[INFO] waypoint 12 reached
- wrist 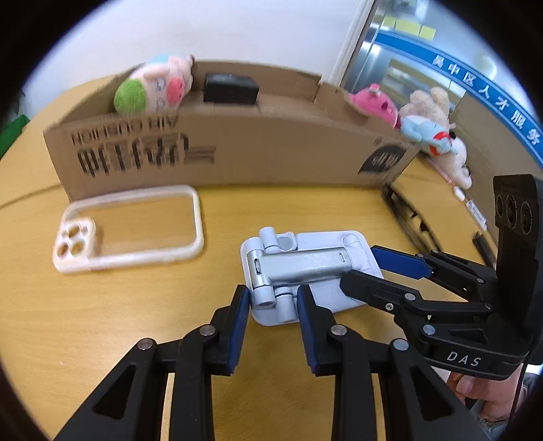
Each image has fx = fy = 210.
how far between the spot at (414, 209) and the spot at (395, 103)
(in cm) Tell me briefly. Around 80cm, point to point.
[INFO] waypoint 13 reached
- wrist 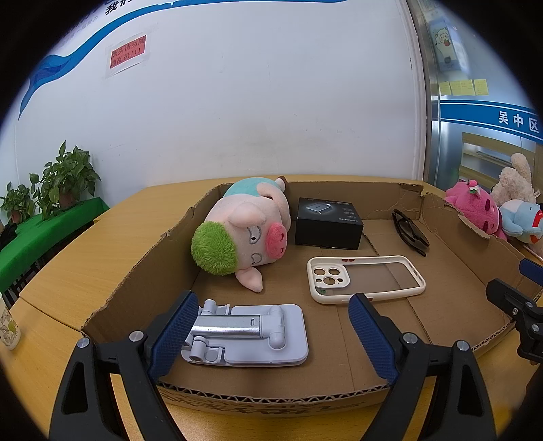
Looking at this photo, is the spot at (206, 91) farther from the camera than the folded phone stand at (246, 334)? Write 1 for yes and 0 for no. 1
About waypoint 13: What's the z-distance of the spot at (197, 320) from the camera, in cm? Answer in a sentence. Its depth is about 16cm.
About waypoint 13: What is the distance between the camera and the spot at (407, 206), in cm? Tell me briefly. Estimated at 38cm.
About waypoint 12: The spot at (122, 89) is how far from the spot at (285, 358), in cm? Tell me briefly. About 36cm, straight-line.
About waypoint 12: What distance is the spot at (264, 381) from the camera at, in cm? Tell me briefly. Roughly 11cm.
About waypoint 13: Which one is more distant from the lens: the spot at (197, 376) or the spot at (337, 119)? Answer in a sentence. The more distant is the spot at (337, 119).
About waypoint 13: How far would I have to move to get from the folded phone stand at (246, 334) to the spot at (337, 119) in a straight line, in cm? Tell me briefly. approx 86cm
